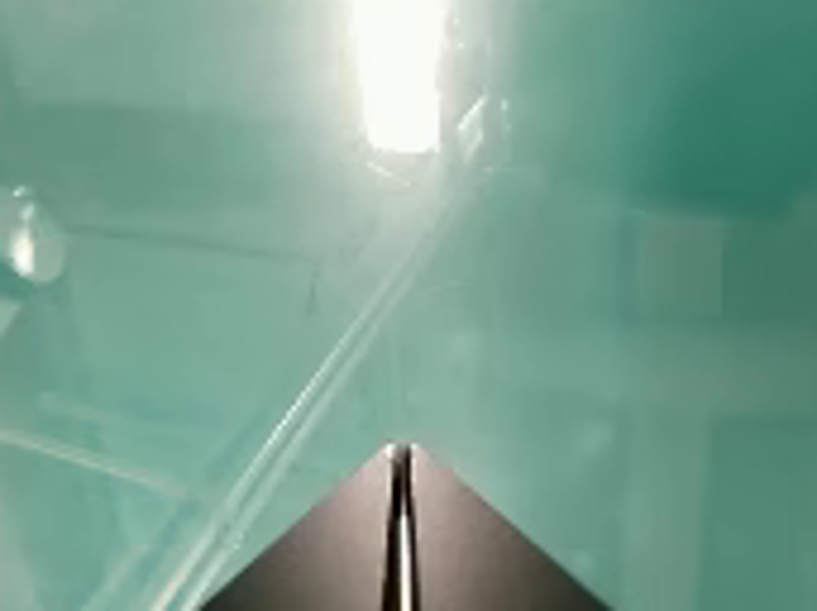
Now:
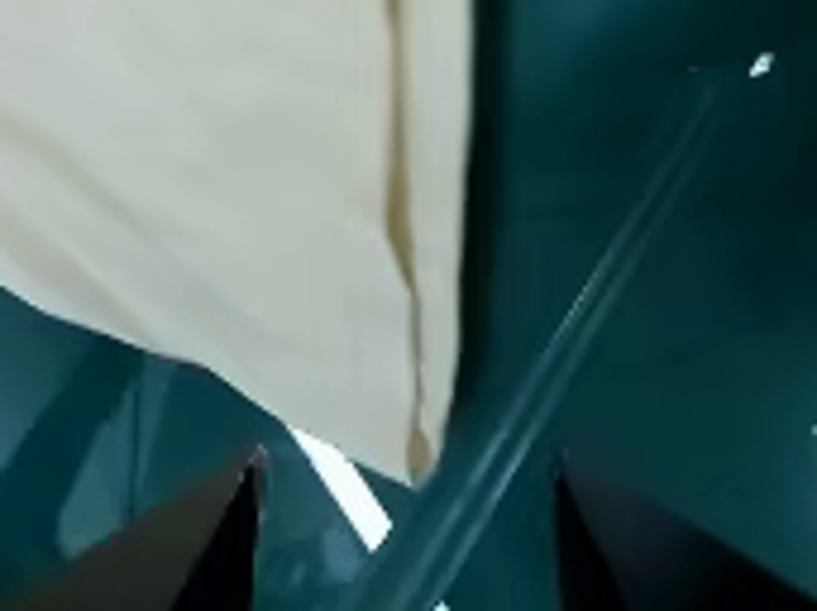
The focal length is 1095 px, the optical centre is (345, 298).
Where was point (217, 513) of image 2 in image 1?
on the gripper
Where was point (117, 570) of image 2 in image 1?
on the gripper
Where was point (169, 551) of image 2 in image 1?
on the gripper
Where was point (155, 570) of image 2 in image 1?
on the gripper
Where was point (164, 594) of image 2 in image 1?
on the gripper
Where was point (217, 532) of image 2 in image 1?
on the gripper
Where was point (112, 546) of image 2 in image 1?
on the gripper
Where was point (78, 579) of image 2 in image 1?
on the gripper
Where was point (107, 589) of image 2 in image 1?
on the gripper
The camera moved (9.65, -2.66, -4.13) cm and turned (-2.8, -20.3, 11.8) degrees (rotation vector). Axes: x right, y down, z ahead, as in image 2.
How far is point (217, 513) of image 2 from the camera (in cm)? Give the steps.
Same point in image 1: it moves with the camera, so can't triangulate
Depth ≈ 14.0 cm
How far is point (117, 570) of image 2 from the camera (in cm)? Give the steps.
Same point in image 1: it moves with the camera, so can't triangulate
Depth ≈ 12.3 cm
